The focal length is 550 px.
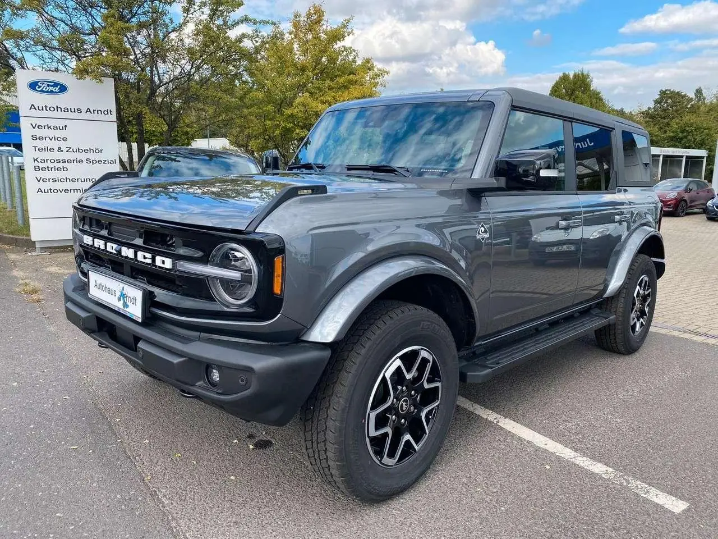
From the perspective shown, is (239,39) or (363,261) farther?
(239,39)

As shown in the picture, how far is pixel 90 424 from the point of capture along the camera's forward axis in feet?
10.5

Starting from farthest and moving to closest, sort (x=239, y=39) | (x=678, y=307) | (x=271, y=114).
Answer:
(x=271, y=114)
(x=239, y=39)
(x=678, y=307)

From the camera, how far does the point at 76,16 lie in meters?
10.0

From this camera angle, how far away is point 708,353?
192 inches

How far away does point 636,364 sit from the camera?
4.56m

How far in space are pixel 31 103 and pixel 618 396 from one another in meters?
9.51

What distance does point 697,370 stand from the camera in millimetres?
4449

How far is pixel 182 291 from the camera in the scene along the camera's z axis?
7.57 ft

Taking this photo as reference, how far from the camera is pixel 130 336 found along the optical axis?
2.49 meters

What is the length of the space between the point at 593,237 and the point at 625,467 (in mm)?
1629

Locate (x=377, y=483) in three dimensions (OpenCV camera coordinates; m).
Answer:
(0.08, 0.96, 2.45)

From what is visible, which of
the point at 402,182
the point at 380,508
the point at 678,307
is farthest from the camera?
the point at 678,307

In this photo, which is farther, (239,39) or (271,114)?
(271,114)

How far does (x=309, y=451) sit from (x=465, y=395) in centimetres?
176

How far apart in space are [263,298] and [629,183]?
12.1ft

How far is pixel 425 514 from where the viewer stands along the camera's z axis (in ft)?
8.07

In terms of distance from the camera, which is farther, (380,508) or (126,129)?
(126,129)

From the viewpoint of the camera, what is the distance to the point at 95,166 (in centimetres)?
967

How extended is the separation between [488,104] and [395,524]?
231 centimetres

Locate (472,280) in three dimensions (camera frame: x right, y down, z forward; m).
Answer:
(0.58, 0.06, 2.82)

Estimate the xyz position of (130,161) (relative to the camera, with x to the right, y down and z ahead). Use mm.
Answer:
(-5706, -2695, 13664)

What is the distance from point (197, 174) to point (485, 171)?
20.1 feet
